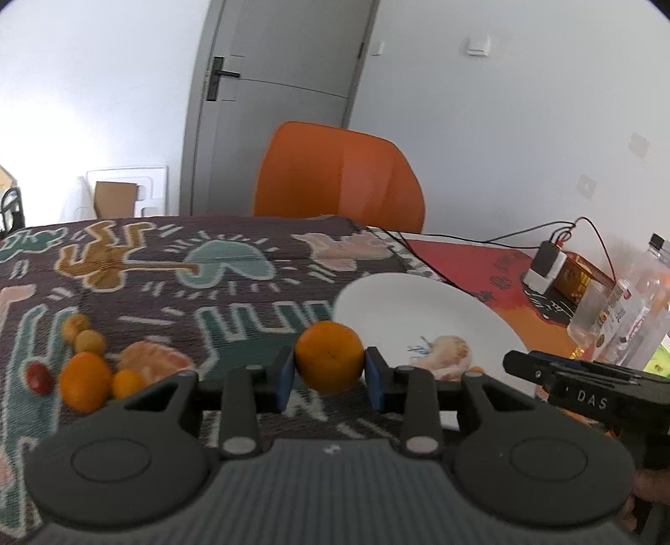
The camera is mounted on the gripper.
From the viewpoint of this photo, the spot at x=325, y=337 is 13.0 centimetres away.
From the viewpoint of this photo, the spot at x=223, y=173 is 154.0 centimetres away.
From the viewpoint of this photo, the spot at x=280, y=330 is 28.2 centimetres away.
